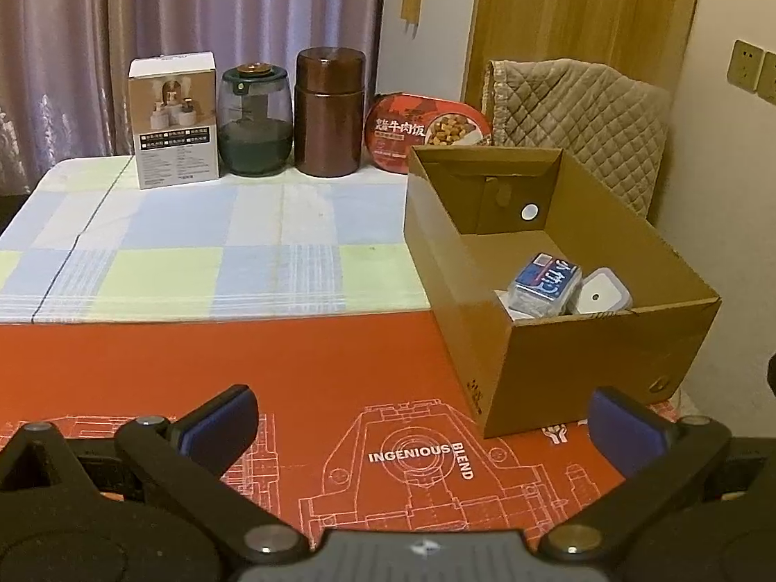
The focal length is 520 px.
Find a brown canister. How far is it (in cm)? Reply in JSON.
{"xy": [327, 75], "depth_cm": 73.3}
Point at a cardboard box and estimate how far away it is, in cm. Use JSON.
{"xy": [173, 90], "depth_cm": 65.9}
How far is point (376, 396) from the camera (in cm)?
46.1
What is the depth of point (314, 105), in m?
0.76
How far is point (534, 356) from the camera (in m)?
0.38
